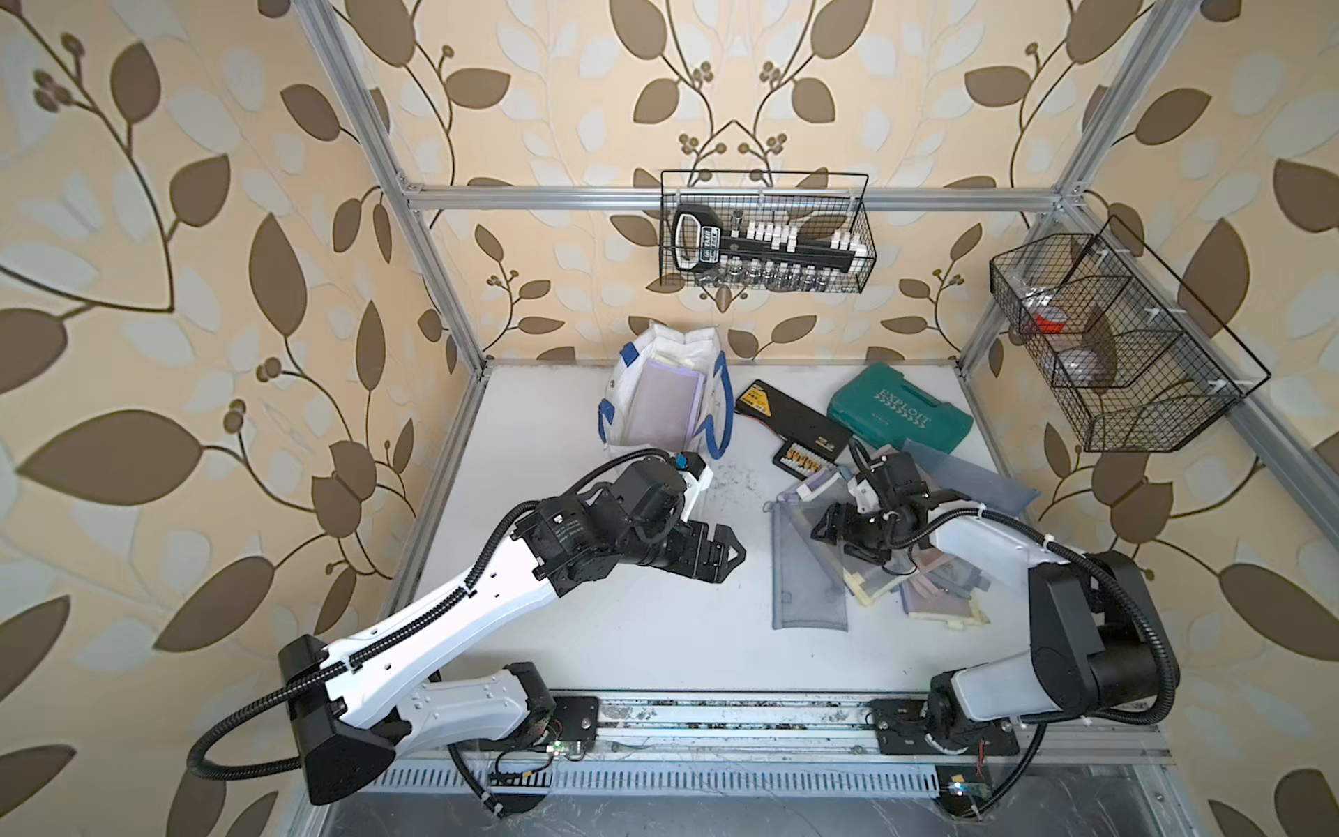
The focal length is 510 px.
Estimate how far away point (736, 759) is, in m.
0.730
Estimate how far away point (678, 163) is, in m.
0.910
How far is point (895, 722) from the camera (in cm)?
75.2
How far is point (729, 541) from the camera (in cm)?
60.2
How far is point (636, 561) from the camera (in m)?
0.564
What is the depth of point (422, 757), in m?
0.733
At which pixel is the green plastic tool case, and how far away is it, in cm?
(879, 403), 109.2 cm
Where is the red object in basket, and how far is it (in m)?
(1050, 319), 0.823 m
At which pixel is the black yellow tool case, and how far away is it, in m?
(812, 441), 1.062 m
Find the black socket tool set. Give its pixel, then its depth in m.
(708, 243), 0.864 m
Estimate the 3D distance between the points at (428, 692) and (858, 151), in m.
0.998
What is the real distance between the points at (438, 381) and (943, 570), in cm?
102.6
